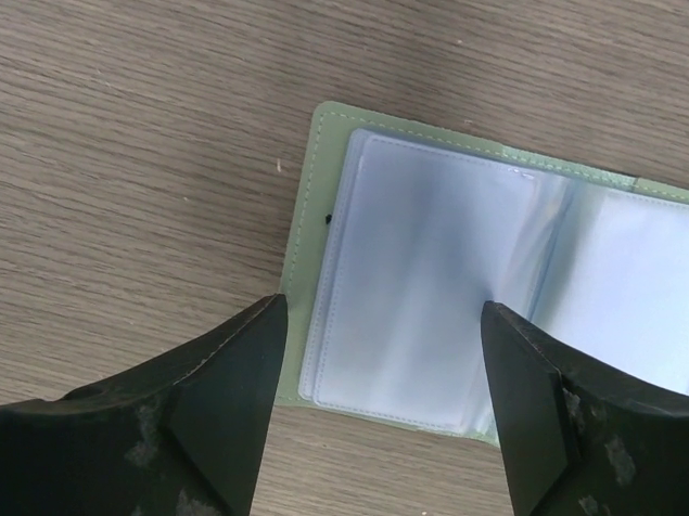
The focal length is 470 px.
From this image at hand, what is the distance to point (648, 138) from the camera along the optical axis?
139mm

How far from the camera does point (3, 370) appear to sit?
18.2 centimetres

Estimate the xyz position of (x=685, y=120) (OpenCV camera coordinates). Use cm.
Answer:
(10.6, -4.3, 13.6)

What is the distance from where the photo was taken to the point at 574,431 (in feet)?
0.242

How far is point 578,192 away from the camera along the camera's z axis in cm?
13.8

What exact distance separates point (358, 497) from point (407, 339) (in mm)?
74

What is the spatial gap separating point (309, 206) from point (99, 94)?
73 millimetres

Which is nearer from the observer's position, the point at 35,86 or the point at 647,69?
the point at 647,69

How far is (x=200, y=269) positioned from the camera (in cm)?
16.4

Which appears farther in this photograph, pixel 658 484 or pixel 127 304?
pixel 127 304

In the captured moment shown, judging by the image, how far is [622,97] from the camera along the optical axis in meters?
0.137

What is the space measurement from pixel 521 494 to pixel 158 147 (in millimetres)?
143

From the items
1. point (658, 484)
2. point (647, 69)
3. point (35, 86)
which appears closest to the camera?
point (658, 484)

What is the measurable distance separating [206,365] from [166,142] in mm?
88

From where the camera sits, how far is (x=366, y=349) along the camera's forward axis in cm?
15.8

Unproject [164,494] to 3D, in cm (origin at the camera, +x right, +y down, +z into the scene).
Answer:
(-2.8, 3.7, 7.5)

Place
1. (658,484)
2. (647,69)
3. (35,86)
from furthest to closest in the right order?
(35,86) → (647,69) → (658,484)

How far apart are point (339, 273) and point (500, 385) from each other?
0.062 m

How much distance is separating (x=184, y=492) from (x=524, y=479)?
7.1 centimetres

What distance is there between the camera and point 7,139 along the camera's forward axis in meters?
0.159

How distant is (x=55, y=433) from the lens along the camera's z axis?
0.052 meters

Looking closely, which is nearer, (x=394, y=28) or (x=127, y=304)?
(x=394, y=28)

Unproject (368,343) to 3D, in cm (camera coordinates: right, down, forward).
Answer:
(0.8, 2.8, 15.7)
